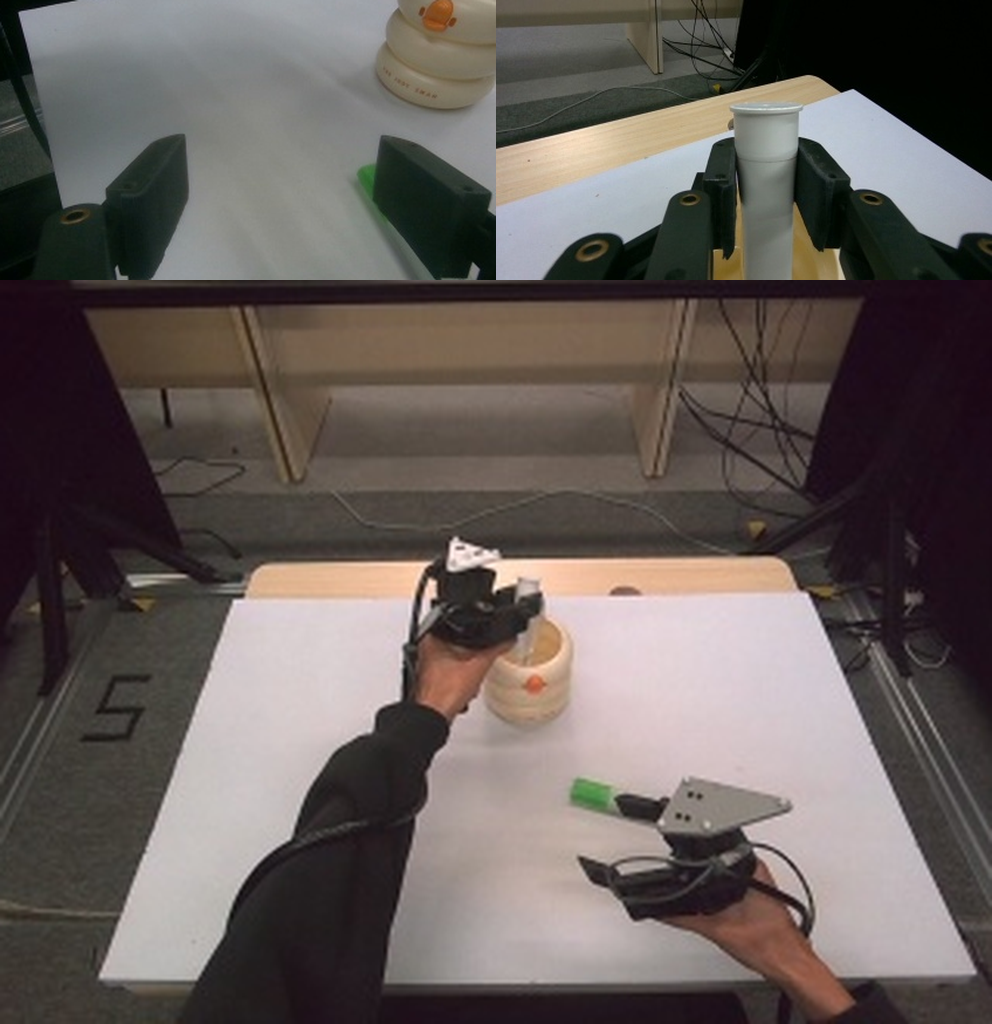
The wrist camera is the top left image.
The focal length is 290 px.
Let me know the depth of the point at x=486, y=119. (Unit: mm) 250 mm.
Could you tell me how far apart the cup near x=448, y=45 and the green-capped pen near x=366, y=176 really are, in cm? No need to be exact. 12 cm.
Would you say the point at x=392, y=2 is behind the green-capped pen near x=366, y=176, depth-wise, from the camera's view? Yes.
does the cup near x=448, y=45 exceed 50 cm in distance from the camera No.
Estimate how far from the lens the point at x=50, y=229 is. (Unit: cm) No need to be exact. 6 cm.
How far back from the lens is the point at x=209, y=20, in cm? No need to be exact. 38 cm.
